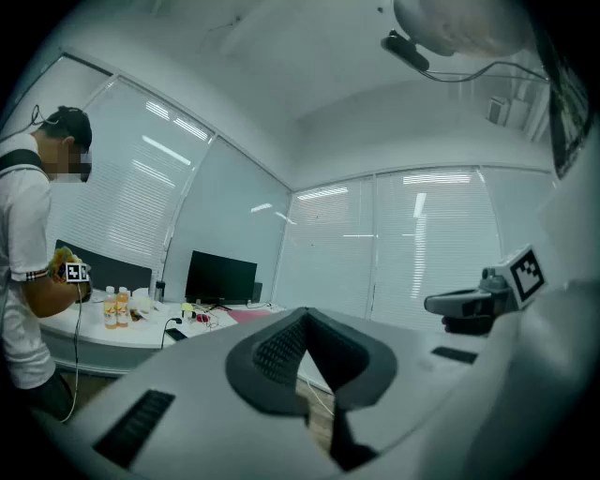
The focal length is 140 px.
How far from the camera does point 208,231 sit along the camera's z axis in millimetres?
1155

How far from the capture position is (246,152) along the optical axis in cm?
140.7

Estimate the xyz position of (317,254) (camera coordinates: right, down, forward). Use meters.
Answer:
(0.168, 0.166, 1.576)

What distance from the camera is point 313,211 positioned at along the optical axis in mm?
1773

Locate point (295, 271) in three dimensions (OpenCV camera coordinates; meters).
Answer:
(-0.079, 0.379, 1.669)

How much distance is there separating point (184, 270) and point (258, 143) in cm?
164.4

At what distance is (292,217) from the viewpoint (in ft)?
6.372

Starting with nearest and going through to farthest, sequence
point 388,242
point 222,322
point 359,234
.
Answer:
point 222,322 → point 388,242 → point 359,234

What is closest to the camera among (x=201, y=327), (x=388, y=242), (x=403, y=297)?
(x=201, y=327)

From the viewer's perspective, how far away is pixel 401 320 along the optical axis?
960mm

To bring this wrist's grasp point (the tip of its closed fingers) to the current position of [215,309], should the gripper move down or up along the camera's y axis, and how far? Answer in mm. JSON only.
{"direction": "down", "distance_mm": 541}

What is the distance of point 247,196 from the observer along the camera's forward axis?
58.29 inches

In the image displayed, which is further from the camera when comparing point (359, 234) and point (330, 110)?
point (330, 110)

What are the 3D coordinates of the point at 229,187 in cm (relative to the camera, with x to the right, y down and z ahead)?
(-74.4, -52.9, 130.3)

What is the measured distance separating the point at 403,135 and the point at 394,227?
51.03 inches

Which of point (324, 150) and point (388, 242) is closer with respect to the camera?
point (388, 242)

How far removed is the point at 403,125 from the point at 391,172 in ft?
2.939

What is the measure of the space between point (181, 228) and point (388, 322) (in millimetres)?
1921

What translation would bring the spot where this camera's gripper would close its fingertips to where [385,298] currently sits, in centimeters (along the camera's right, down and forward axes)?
(72.3, 46.4, 97.9)

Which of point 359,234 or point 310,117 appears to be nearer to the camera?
point 359,234

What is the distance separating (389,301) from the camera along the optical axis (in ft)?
3.489

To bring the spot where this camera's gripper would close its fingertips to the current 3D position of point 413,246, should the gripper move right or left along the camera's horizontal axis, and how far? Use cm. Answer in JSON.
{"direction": "right", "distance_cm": 98.3}

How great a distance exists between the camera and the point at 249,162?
4.873 feet

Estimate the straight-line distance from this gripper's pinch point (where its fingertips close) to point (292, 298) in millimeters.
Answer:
1617

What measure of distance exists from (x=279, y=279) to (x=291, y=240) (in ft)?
1.741

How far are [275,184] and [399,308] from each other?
6.487ft

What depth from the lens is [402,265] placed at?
3.565 ft
